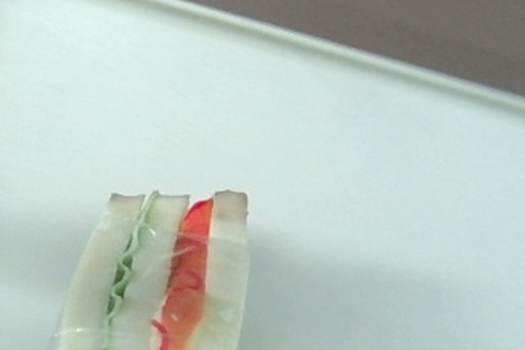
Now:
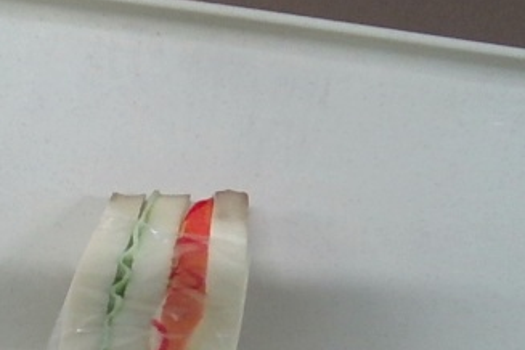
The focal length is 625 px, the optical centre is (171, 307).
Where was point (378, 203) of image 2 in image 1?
[452, 208]
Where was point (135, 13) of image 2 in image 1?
[312, 50]
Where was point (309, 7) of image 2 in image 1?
[432, 62]
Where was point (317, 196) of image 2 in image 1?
[411, 197]
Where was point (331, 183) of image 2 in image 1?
[423, 189]
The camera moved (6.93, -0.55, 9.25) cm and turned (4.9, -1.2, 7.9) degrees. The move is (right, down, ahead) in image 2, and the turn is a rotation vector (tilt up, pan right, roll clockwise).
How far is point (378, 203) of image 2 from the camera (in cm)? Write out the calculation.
Match in image 1: (452, 208)
Lens distortion: small
With the camera's turn undone = (452, 208) rotated by (-4.9, 1.2, -7.9) degrees = (452, 223)
Shift in x = 452 - 378 = 74 px
Pixels from centre = 452 - 171 = 281 px
Depth = (focal length * move right - pixels from centre * move ahead) / shift = (625 * 6.93 - 281 * 9.25) / 74 = (4331.25 - 2599.25) / 74 = 1732 / 74 = 23.4 cm
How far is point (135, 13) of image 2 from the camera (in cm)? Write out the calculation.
Match in image 1: (312, 50)
Lens distortion: small
With the camera's turn undone = (312, 50) rotated by (-4.9, 1.2, -7.9) degrees = (289, 92)
Shift in x = 289 - 135 = 154 px
Pixels from centre = 289 - 171 = 118 px
Depth = (focal length * move right - pixels from centre * move ahead) / shift = (625 * 6.93 - 118 * 9.25) / 154 = (4331.25 - 1091.5) / 154 = 3239.75 / 154 = 21.0 cm
